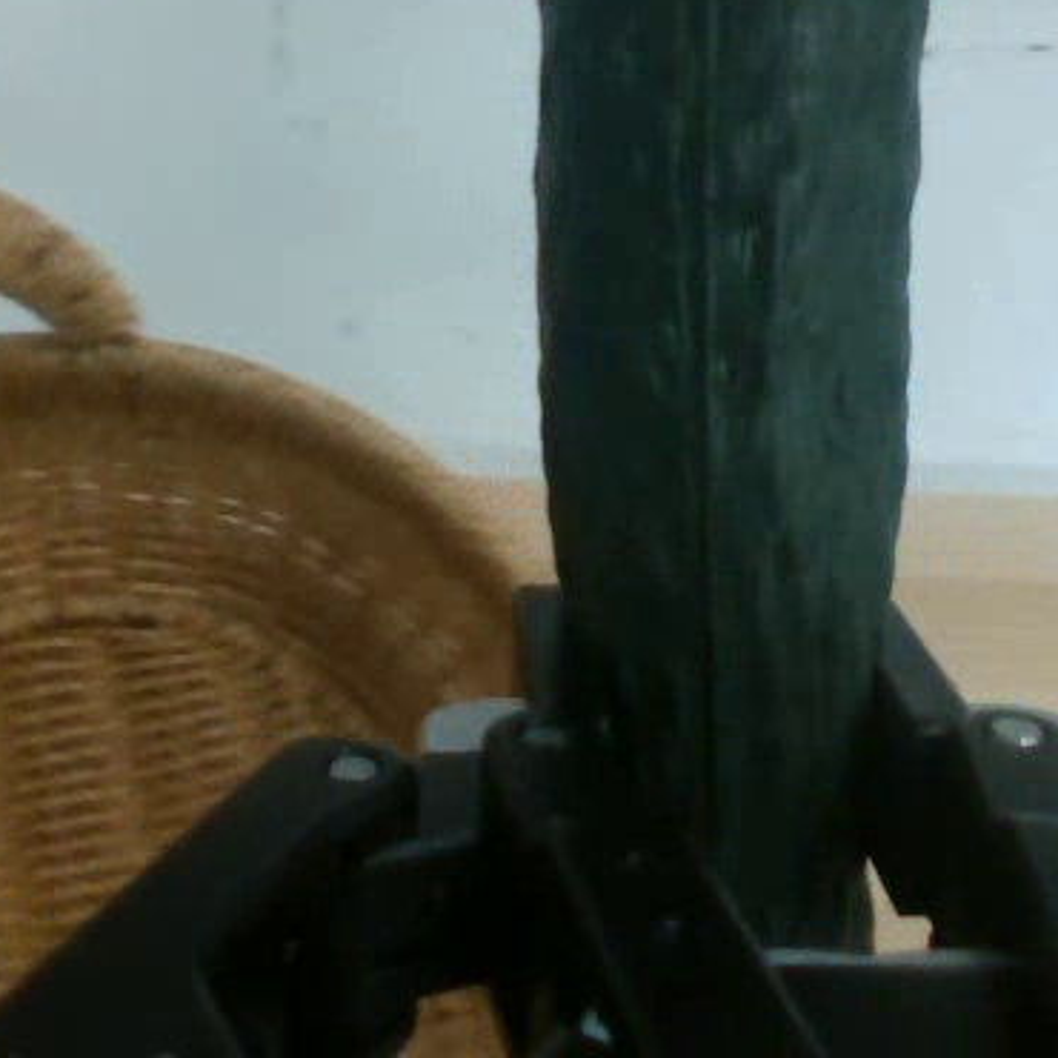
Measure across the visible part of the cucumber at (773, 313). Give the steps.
Real span: about 3.0 cm
Endpoints: (538, 312), (906, 314)
Span in the image = sqrt((906 - 538)^2 + (314 - 312)^2) = 368 px
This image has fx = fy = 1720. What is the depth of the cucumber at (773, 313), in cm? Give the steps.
Depth = focal length * real span / span in the image = 1720 * 3.0 / 368 = 14.0 cm
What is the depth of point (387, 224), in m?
0.44
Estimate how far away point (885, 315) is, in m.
0.14
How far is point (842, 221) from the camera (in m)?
0.13
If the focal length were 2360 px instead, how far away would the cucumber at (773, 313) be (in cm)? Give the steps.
Depth = focal length * real span / span in the image = 2360 * 3.0 / 368 = 19.2 cm
